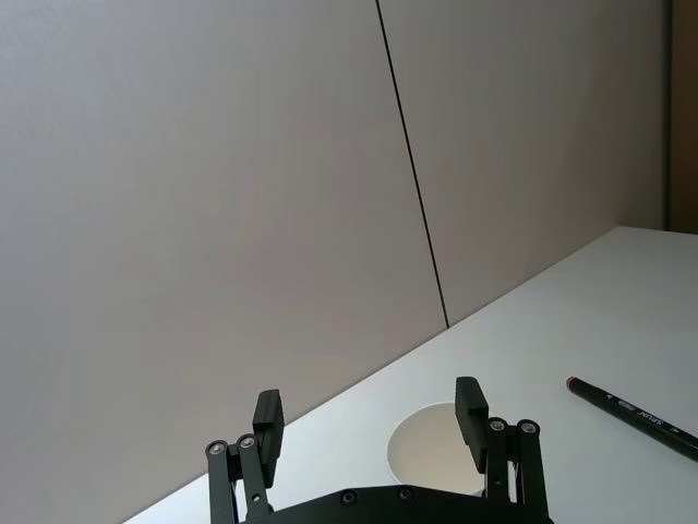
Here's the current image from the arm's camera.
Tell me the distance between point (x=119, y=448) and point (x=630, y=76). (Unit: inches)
37 in
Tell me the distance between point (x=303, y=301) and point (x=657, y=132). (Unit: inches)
29 in
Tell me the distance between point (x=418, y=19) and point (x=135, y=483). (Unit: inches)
24 in
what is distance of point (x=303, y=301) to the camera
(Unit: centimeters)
52 cm
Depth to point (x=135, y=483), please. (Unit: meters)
0.46 m
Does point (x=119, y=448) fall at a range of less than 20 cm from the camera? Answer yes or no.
no
